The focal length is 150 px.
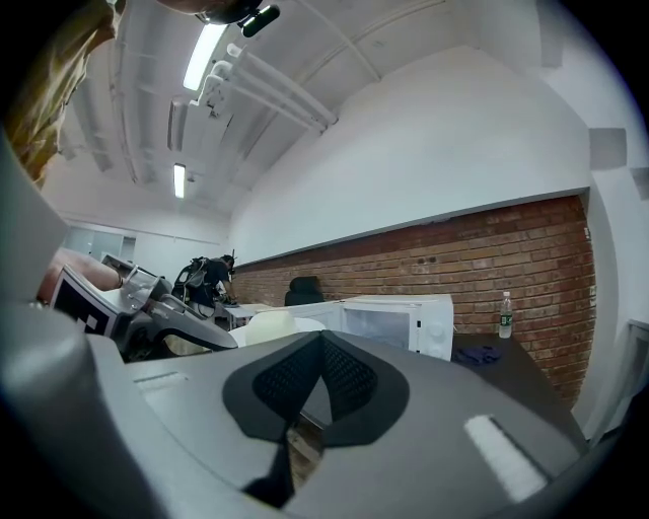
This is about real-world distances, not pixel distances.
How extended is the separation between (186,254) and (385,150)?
16.040 ft

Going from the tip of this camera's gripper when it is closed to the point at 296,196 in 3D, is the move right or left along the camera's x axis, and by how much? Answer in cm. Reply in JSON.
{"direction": "left", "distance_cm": 32.5}

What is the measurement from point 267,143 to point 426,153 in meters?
2.32

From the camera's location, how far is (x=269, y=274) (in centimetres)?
226.6

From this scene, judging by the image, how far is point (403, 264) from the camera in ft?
3.14

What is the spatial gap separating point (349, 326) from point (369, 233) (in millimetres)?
660

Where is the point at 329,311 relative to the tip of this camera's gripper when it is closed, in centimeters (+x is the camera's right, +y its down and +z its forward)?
(2.5, 17.1, 50.1)

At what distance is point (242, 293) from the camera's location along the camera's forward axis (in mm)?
3110

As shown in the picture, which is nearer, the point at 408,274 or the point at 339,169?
the point at 408,274

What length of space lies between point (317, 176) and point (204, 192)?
11.744 ft

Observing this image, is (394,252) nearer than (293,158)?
Yes

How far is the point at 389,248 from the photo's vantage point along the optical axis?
3.391 ft

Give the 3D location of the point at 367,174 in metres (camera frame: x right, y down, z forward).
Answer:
(0.326, -0.627, 1.063)

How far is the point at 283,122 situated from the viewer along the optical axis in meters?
1.68

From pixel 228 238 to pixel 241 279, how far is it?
1.74m

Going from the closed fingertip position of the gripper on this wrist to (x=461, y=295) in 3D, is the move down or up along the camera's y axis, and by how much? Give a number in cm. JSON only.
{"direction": "down", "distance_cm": 16.5}

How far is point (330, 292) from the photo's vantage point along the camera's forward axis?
1376 millimetres

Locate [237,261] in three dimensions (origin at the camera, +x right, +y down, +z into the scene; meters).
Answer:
(-1.950, 0.088, 3.171)

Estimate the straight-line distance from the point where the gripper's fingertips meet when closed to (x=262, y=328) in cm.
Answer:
12.0

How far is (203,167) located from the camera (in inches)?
93.67

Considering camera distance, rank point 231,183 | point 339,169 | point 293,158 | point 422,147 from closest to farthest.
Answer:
point 422,147, point 339,169, point 293,158, point 231,183

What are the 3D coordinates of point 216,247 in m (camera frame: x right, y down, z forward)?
(-3.160, -0.271, 3.935)

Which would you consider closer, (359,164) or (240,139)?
(359,164)

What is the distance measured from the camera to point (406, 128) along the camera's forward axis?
2.791 ft

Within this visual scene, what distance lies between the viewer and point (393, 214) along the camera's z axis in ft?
2.96

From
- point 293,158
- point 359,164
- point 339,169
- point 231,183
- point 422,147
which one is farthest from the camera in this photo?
point 231,183

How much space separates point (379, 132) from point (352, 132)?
32.4 centimetres
